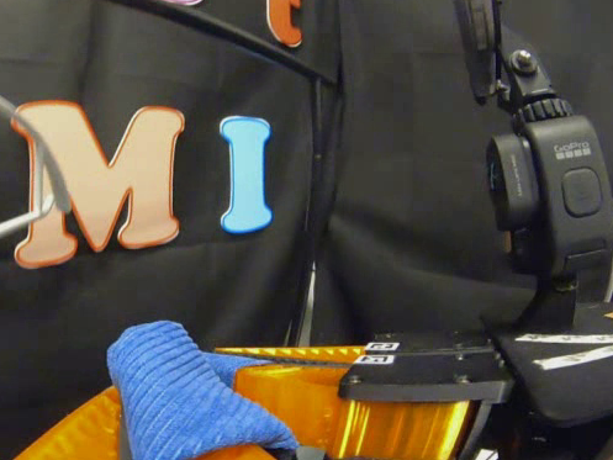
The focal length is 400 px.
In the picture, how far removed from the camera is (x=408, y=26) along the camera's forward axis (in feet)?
3.298

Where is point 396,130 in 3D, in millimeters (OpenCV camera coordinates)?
(252, -278, 992)

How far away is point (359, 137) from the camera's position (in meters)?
1.030

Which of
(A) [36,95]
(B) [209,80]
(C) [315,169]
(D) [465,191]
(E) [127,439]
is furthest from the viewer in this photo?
(D) [465,191]

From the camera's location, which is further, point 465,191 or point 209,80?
point 465,191

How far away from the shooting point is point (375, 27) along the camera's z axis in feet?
3.150

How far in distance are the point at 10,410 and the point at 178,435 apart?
2.207ft

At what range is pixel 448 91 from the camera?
1053mm

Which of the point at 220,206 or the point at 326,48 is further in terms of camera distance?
the point at 326,48

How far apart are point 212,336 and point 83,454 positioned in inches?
29.29

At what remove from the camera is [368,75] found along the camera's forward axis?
37.57 inches

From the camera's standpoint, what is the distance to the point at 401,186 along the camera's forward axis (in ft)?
3.303

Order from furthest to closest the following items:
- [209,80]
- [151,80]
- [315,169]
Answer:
[315,169] > [209,80] > [151,80]

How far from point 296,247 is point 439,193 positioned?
44.8cm

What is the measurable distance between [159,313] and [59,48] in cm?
58.2

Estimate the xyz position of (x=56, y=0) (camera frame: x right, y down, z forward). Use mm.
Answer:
(-371, -448, 455)

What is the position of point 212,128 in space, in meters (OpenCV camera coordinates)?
(-0.179, -0.230, 0.750)

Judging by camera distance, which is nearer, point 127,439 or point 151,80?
point 127,439

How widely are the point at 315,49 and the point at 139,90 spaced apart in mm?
482

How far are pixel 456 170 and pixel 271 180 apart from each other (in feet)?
1.837

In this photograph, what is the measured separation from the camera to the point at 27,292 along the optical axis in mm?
503

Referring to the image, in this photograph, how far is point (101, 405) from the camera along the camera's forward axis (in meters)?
0.109

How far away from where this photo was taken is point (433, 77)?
103.3cm
